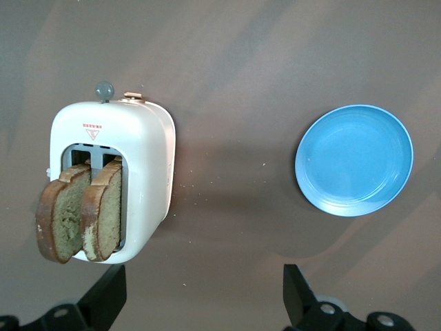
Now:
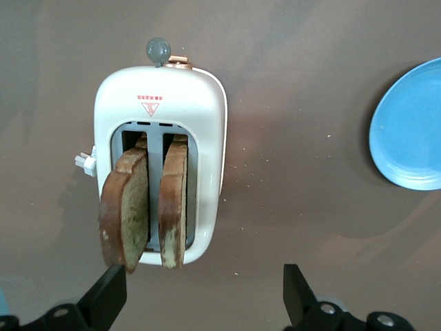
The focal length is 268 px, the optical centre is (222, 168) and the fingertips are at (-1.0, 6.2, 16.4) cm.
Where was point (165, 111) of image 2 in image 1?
[104, 137]
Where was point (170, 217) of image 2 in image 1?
[89, 216]
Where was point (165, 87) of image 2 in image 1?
[104, 119]
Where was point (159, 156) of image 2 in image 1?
[99, 172]
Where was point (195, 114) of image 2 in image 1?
[127, 140]
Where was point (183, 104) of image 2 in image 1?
[117, 132]
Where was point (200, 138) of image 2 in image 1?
[130, 159]
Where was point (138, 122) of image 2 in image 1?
[84, 144]
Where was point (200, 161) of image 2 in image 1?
[129, 177]
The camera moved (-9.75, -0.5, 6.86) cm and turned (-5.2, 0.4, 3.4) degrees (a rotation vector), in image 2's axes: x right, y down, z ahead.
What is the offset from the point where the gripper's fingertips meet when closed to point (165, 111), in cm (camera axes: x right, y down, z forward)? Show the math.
Same point in image 1: (104, 137)
Lens distortion: small
With the camera's turn undone = (104, 137) rotated by (5.2, -0.4, -3.4) degrees = (98, 119)
Parallax in x = 98 − 165 = -67 px
Pixels from centre = 98 − 222 = -124 px
Depth = (focal length × move right − pixels from centre × move ahead) / parallax = (268 × (-9.75) − (-124) × 6.86) / (-67) = (-2613 − (-850.64)) / (-67) = -1762.36 / (-67) = 26.3 cm
Right of the camera = (x − centre x) × depth / focal length = (165 − 222) × 26.3 / 268 = -5.6 cm
Down from the camera = (y − centre y) × depth / focal length = (111 − 168) × 26.3 / 268 = -5.6 cm
Offset = (right, down, depth) − fingertips = (-5.6, -5.6, 26.3) − (-1.0, 6.2, 16.4) = (-4.6, -11.8, 9.9) cm
Is that point where the fingertips would close? no
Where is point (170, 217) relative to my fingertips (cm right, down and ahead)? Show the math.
Same point in image 1: (89, 216)
Lens distortion: small
With the camera's turn undone = (89, 216) rotated by (5.2, -0.4, -3.4) degrees = (91, 199)
Parallax in x = 91 − 170 = -79 px
Pixels from centre = 91 − 222 = -131 px
Depth = (focal length × move right − pixels from centre × move ahead) / parallax = (268 × (-9.75) − (-131) × 6.86) / (-79) = (-2613 − (-898.66)) / (-79) = -1714.34 / (-79) = 21.7 cm
Right of the camera = (x − centre x) × depth / focal length = (170 − 222) × 21.7 / 268 = -4.2 cm
Down from the camera = (y − centre y) × depth / focal length = (217 − 168) × 21.7 / 268 = 4.0 cm
Offset = (right, down, depth) − fingertips = (-4.2, 4.0, 21.7) − (-1.0, 6.2, 16.4) = (-3.2, -2.2, 5.3) cm
Is that point where the fingertips would close? no
